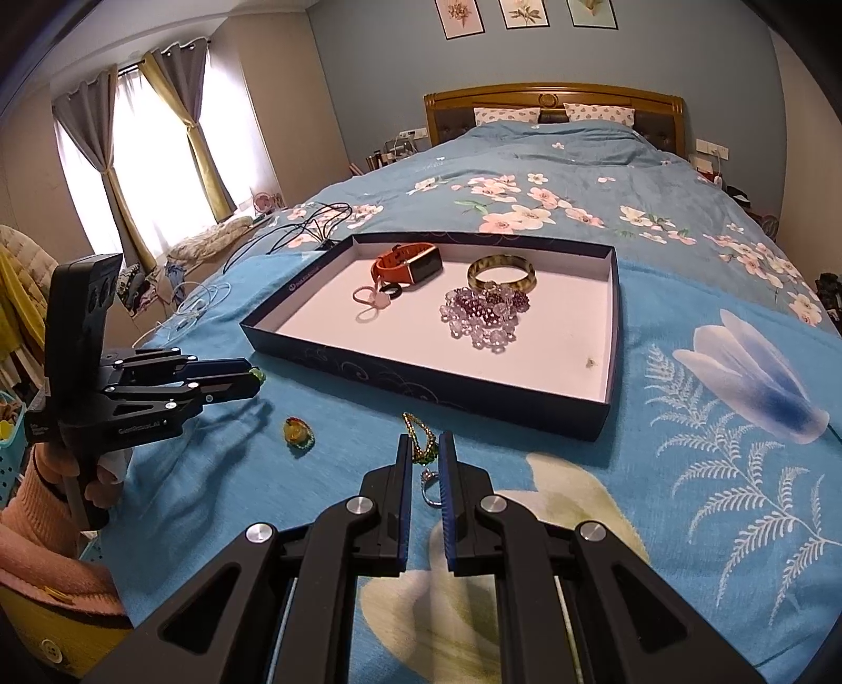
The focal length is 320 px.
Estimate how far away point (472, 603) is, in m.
0.11
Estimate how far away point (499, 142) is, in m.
1.41
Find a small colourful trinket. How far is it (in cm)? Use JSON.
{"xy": [299, 435], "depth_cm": 18.8}
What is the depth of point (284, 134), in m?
1.91
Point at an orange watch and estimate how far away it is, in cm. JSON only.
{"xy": [408, 264], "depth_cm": 28.9}
